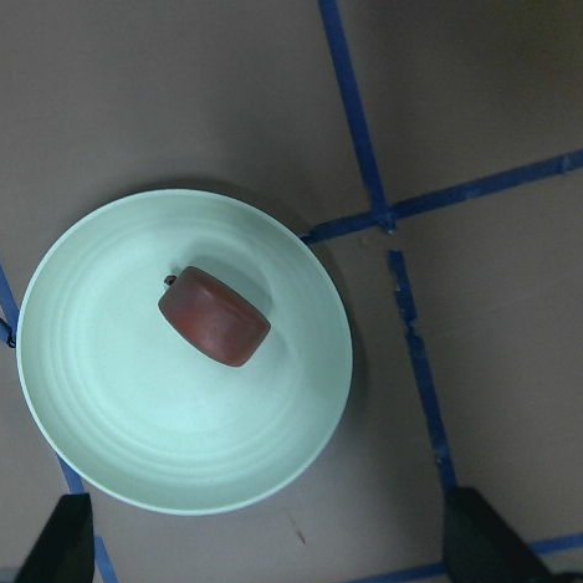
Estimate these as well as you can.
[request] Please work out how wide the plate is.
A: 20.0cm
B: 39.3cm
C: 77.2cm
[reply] A
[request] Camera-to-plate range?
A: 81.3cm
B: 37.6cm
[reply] B
